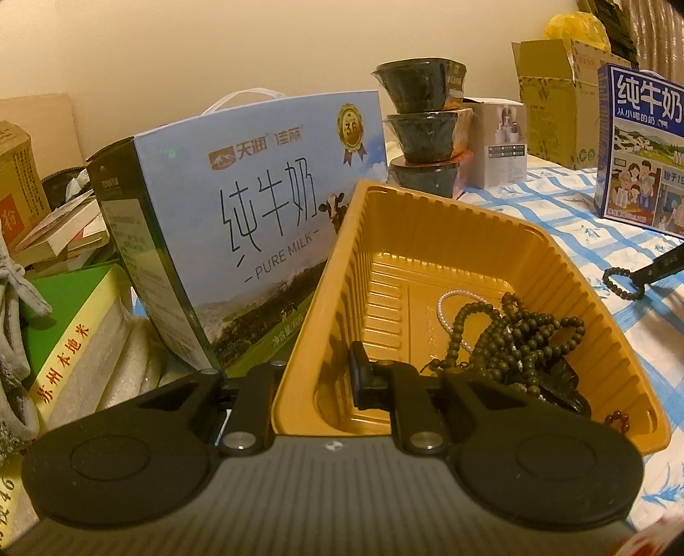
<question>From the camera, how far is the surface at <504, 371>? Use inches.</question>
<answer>6.9 inches</answer>
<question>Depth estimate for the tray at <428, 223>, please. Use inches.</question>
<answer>11.4 inches</answer>
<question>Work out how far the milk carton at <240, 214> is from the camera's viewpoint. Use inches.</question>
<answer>7.5 inches</answer>
